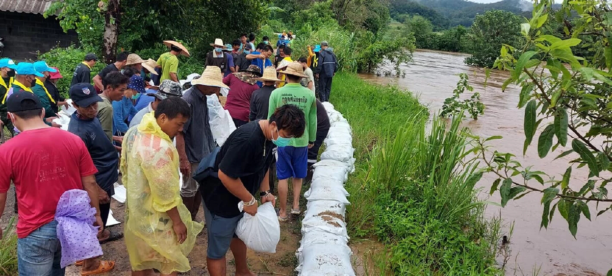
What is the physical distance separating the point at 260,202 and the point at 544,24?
266 centimetres

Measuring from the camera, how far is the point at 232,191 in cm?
223

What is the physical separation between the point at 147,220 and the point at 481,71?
21955 mm

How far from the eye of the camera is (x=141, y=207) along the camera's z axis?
216 cm

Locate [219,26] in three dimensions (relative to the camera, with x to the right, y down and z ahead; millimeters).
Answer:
(-2355, -3025, 11102)

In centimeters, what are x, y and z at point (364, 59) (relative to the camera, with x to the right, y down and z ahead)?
(230, -307, 1603)

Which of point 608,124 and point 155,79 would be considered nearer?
point 608,124

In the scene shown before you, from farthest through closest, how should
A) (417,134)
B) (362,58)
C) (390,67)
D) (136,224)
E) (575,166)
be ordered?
1. (390,67)
2. (362,58)
3. (575,166)
4. (417,134)
5. (136,224)

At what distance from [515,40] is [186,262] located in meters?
27.7

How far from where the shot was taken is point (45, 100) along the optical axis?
4078 mm

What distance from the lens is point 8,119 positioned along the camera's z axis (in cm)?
407

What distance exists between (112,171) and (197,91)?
869 millimetres

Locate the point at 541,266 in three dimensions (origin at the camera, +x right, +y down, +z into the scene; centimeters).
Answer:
(215, 117, 373)

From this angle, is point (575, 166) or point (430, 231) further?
point (575, 166)

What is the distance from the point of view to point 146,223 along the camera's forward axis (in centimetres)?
216

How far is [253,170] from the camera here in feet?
7.48

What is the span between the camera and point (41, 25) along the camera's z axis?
9.19 m

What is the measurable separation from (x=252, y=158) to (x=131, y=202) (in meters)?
0.67

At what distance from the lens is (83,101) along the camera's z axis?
8.11ft

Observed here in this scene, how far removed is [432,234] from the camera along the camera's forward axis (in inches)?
134

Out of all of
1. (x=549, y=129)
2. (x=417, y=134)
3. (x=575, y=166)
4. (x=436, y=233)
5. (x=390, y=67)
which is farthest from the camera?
(x=390, y=67)

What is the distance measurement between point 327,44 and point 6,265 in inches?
270

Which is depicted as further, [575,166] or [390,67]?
[390,67]
